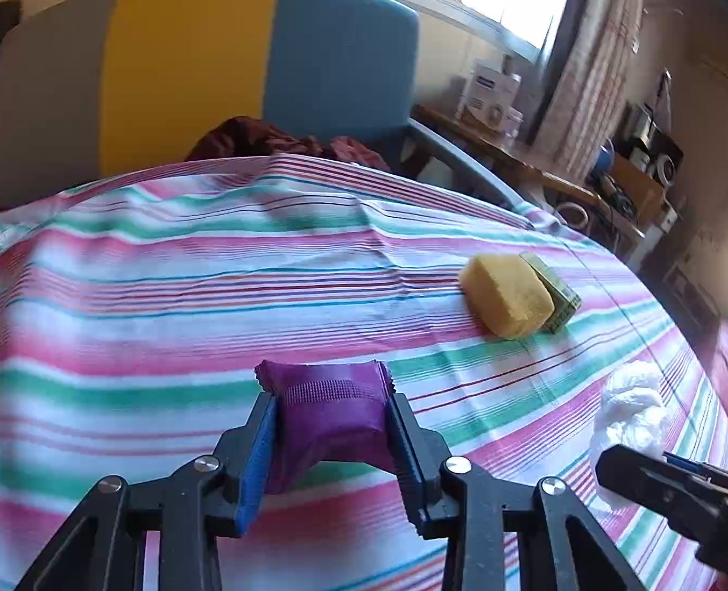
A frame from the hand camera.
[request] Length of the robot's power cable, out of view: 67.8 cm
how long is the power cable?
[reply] 67.8 cm
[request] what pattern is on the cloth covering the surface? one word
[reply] Striped
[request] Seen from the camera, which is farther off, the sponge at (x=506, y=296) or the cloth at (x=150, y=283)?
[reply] the sponge
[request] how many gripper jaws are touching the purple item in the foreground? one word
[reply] Two
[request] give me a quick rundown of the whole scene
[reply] A dark gripper is holding a shiny purple packet over a cloth-covered surface, and part of another dark gripper with a crinkled white item shows at the right. A yellowish block and a small green box sit further back on the cloth. Behind that are a chair with a yellow panel, a desk with assorted items and a curtained window.
